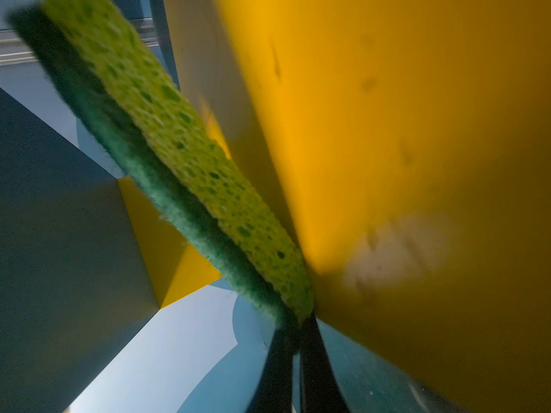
### Judging by depth only, is the point at (x=84, y=61) nearer to the viewer than the point at (x=249, y=338)? Format: JSON
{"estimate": true}

### Is the point at (x=168, y=272) more in the foreground than the point at (x=141, y=335)? Format: JSON
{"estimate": true}

### What distance separates the point at (x=31, y=316) from the camera in cm? Roughly is fine. Format: JSON
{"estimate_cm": 14}

### Checking: how far is the point at (x=141, y=335) from the point at (x=249, y=338) in cm? Roughly is fine. Format: JSON
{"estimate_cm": 25}

### How far do you reckon the point at (x=168, y=272) is from the point at (x=31, y=316) in cm? Roughly is fine. Format: JSON
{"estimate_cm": 25}

### Q: distance between the point at (x=272, y=358) and the point at (x=86, y=73) in cm? Roughly is fine. Format: JSON
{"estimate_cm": 9}

### I want to know how far the point at (x=86, y=73) is from the camera. Measure in cm. Roughly is fine. Format: JSON
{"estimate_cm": 7}

### What is the distance between the camera and the point at (x=272, y=358) in cm? Roughly is fine. Format: JSON
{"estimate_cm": 7}

